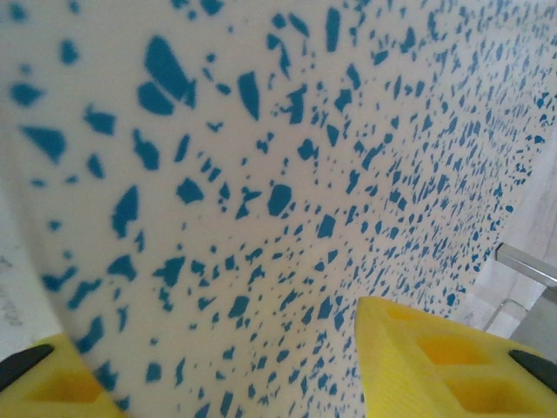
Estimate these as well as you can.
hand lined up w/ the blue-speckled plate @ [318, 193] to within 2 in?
Yes.
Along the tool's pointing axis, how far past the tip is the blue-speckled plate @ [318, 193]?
~1.3 cm.
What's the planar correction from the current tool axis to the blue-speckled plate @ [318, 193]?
1.0 cm right and 3.1 cm up.
